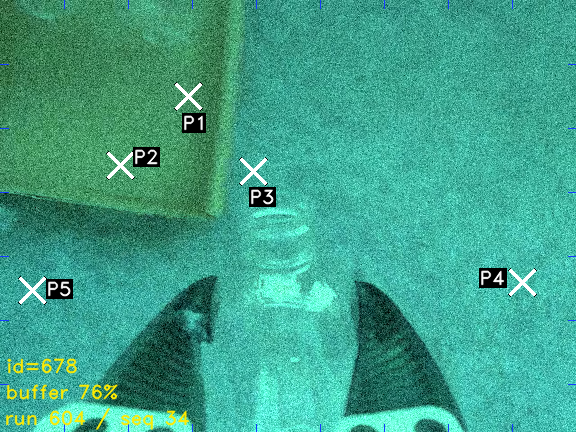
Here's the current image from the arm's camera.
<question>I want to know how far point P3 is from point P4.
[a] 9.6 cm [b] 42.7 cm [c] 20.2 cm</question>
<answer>c</answer>
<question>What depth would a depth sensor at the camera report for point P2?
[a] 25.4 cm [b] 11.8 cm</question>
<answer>a</answer>
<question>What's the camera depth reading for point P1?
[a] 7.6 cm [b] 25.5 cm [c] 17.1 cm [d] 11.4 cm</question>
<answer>b</answer>
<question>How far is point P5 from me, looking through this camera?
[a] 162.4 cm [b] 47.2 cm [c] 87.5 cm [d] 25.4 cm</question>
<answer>d</answer>
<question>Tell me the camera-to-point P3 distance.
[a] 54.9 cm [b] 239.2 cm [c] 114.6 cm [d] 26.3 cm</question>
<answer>d</answer>
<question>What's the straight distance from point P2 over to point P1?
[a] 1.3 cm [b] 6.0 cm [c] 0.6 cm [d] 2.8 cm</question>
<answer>b</answer>
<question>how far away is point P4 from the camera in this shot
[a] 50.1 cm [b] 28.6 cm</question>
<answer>b</answer>
